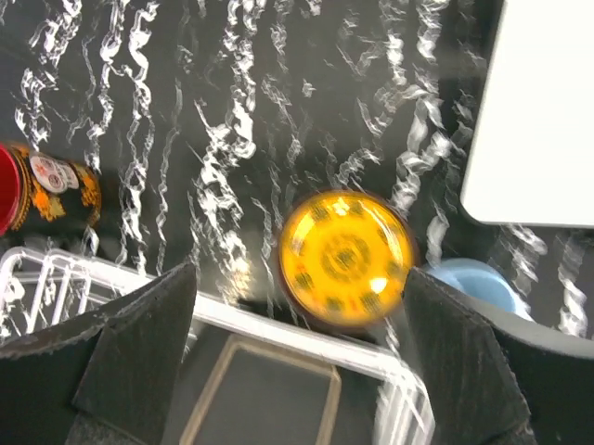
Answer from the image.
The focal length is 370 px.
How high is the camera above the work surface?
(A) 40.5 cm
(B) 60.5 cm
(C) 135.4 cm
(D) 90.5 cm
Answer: (A)
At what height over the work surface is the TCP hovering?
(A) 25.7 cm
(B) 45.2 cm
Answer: (A)
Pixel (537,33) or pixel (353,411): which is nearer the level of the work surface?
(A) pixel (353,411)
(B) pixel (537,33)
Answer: (A)
